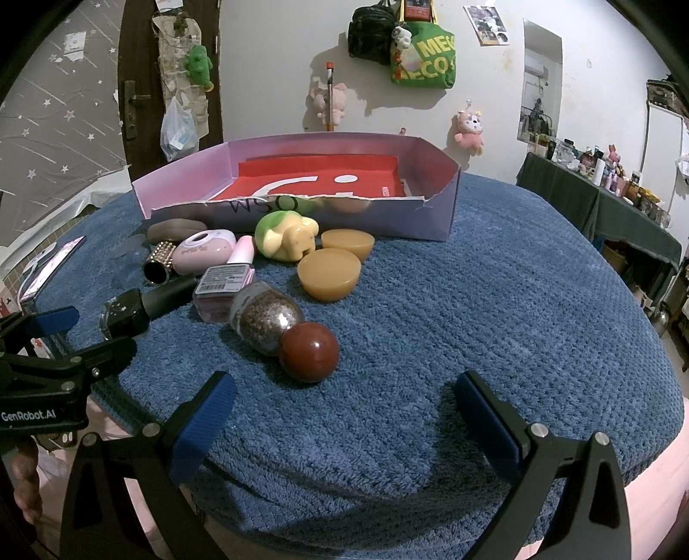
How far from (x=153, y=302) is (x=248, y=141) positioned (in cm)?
34.2

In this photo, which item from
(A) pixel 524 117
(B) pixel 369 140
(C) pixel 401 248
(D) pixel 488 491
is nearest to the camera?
(D) pixel 488 491

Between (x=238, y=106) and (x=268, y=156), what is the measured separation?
4.269ft

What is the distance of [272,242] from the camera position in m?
0.171

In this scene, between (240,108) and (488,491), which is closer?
(488,491)

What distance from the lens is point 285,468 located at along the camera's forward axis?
8.4 cm

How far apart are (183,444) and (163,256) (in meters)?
0.159

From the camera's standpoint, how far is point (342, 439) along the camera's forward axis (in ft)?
0.311

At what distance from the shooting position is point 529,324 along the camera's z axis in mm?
139

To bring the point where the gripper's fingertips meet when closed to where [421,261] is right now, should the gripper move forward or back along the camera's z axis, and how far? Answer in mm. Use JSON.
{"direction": "forward", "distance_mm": 60}

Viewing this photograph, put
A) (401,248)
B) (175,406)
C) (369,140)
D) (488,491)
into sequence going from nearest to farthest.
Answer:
(488,491), (175,406), (401,248), (369,140)

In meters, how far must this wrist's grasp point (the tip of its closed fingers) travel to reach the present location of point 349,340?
0.016

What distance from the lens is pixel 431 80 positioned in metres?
0.900

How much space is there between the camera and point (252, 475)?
8.1 centimetres

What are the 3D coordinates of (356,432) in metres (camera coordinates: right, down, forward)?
(0.005, 0.054, 0.097)

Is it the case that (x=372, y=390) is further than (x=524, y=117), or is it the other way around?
(x=524, y=117)

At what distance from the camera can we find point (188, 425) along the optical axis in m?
0.066

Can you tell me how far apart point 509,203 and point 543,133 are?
1.441 meters

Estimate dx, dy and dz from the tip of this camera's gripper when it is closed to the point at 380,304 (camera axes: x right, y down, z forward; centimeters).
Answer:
(2.0, -3.4, 2.5)

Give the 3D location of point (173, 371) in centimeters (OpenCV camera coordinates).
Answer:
(-9.1, 3.8, 11.5)

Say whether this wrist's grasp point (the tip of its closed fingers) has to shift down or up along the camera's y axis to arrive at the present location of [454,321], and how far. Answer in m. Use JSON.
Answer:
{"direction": "up", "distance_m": 0.024}

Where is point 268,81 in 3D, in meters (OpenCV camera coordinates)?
(-0.429, -1.218, 1.055)

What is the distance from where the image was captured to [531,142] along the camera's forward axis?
108.2cm

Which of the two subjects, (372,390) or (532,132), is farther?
(532,132)

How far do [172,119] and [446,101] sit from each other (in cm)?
135.1

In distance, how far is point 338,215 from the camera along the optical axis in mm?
200

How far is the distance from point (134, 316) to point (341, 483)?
0.145 meters
